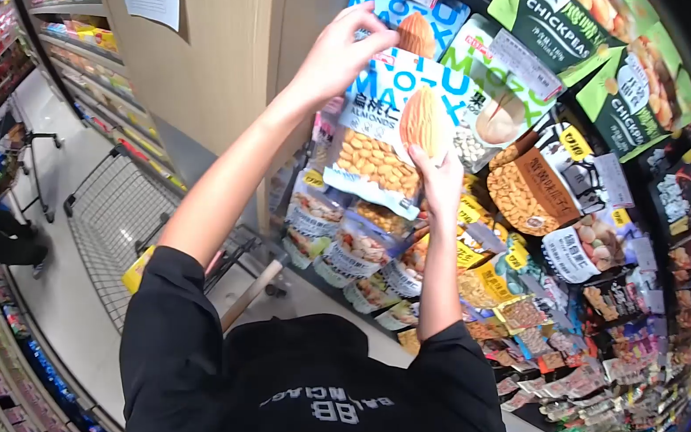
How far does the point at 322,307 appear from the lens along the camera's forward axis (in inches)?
61.44

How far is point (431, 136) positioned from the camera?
35.8 centimetres

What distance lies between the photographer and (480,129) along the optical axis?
385mm

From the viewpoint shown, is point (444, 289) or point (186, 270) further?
point (444, 289)

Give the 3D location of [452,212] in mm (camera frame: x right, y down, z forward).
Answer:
(151, -7, 362)

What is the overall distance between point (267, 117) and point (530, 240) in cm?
66.4

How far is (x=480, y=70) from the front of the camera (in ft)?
1.025

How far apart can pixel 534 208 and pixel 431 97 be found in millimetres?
284

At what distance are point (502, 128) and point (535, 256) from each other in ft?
1.305

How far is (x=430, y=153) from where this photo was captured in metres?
0.366

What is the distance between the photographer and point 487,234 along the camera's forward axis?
19.61 inches

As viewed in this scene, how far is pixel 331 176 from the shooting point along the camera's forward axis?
1.470 ft

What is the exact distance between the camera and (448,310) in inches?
15.44

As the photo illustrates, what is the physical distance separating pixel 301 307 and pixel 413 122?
136.0 centimetres

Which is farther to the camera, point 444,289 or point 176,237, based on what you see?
point 444,289

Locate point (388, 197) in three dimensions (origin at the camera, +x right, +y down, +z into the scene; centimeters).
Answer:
(6.9, -3.0, 43.1)

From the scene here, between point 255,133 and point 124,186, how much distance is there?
1.091 metres

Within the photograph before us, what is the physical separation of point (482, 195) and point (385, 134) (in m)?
0.341

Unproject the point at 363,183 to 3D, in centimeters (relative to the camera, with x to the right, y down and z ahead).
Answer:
(2.8, -5.1, 43.3)

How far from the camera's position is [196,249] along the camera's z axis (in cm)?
25.7
